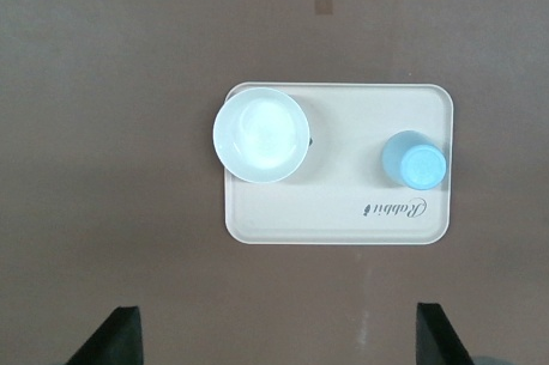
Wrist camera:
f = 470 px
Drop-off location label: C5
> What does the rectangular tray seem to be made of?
The tray seems to be made of plastic.
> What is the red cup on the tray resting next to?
The cup on the tray is light blue, not red, and it rests near the printed lettering.
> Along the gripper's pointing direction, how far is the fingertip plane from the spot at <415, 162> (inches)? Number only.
15.2
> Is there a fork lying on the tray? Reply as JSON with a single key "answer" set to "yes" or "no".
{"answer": "no"}
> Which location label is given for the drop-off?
The drop-off location label is C5.
